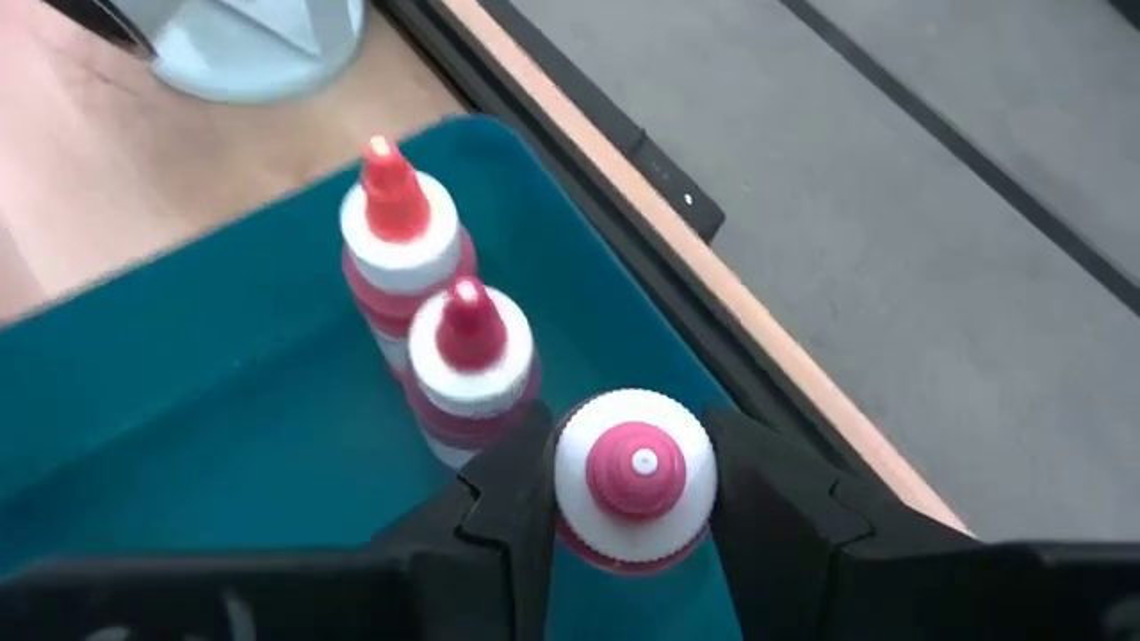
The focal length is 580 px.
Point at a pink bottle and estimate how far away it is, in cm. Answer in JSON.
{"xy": [636, 479], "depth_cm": 8.3}
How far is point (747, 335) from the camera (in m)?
0.230
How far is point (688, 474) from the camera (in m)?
0.088
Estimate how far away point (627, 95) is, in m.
1.387
